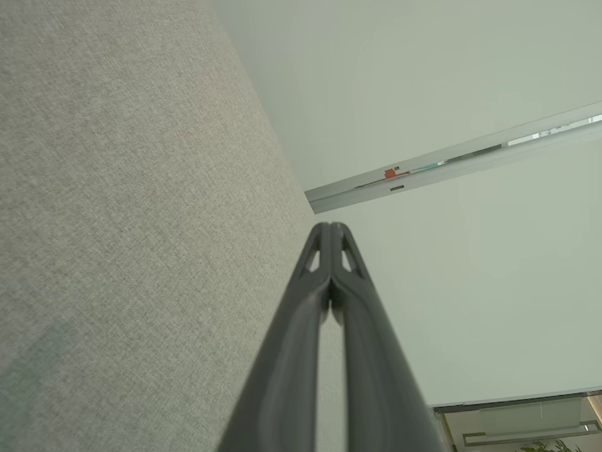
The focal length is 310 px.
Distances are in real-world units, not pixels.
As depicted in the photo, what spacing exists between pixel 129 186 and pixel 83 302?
0.226 feet

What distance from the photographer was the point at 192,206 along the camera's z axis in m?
0.23

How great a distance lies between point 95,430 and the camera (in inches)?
5.64

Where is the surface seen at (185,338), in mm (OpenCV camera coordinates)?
(-71, 69, 195)

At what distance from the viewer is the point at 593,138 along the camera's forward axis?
586 mm

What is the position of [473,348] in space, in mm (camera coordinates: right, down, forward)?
(570, 403, 973)

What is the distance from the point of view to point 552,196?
67.0cm

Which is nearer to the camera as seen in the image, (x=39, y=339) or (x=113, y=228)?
(x=39, y=339)

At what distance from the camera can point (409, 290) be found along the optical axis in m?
0.90

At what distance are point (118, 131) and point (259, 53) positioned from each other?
1.819 feet

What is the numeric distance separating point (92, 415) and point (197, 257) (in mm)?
102

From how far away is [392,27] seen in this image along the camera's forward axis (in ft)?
1.86

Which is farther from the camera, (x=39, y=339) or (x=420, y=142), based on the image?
(x=420, y=142)

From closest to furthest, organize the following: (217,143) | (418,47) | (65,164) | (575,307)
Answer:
(65,164)
(217,143)
(418,47)
(575,307)

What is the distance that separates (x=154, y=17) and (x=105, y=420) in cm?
27.7

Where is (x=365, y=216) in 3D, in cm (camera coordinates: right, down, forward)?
(17.3, -2.7, 80.1)

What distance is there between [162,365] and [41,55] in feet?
0.58

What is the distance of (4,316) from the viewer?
12.3 cm

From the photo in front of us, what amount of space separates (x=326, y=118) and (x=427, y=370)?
939 millimetres

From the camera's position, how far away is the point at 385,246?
83.5cm

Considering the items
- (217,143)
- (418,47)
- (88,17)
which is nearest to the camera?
(88,17)

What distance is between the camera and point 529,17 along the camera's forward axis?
0.51 metres

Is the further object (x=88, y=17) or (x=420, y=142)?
(x=420, y=142)
